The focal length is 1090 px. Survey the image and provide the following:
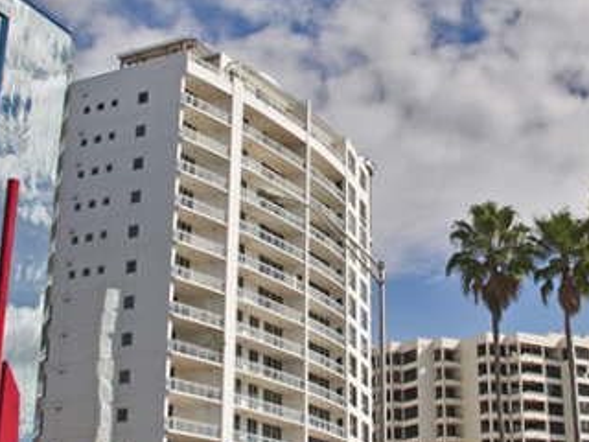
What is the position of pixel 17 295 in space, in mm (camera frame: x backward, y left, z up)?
(-73320, 18038, -4814)

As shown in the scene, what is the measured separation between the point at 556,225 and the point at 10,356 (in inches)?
1420

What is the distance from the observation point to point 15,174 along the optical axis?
72.8 metres

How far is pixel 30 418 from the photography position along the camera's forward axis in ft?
235

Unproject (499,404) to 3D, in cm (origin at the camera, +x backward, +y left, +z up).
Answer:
(-5984, -1137, -1010)

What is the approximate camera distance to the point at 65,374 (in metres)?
79.7

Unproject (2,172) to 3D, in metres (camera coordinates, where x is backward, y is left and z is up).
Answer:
(-71.42, 18.62, 3.20)

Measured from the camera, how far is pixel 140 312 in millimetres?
79661

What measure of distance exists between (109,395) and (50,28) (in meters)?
26.0

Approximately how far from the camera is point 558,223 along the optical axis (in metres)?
58.8

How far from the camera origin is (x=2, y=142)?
7183 cm

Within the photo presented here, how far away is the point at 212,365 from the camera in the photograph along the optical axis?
3148 inches

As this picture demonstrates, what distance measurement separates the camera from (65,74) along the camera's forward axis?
78488mm

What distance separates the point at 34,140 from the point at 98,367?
53.6 feet

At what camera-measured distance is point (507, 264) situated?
202 feet
